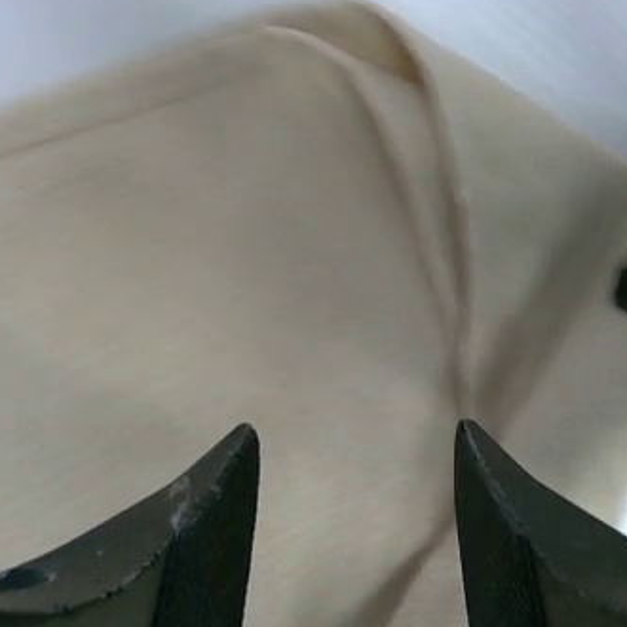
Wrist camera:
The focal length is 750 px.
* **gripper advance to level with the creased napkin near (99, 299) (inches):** 2.0
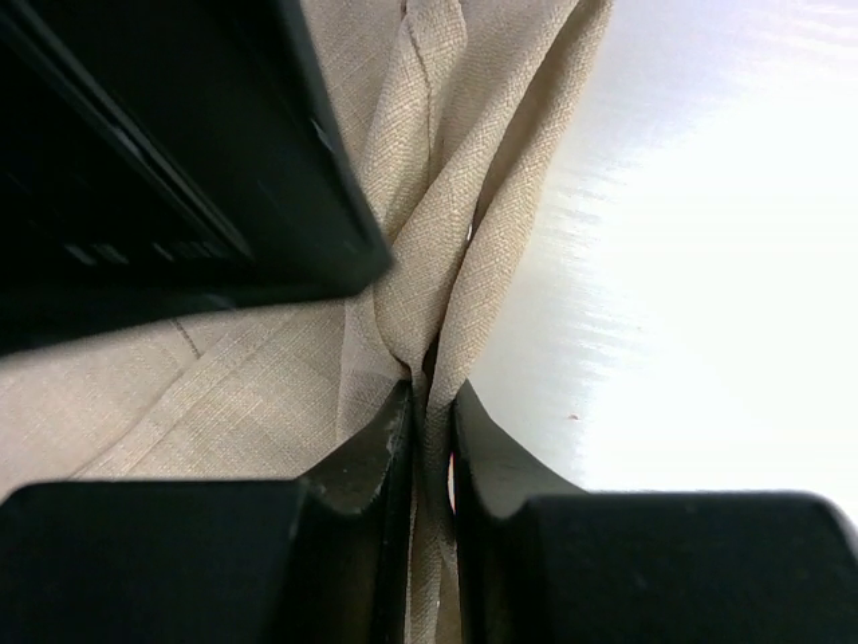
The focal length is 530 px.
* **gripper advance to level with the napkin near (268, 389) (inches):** 0.3
